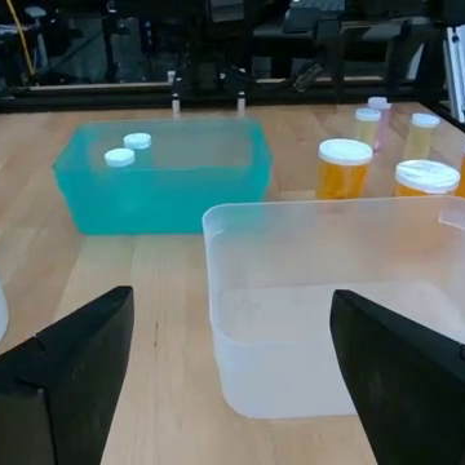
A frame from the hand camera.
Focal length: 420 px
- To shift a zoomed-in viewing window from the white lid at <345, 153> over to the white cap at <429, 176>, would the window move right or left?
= right
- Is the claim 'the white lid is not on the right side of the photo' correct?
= no
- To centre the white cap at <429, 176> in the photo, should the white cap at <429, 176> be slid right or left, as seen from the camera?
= left
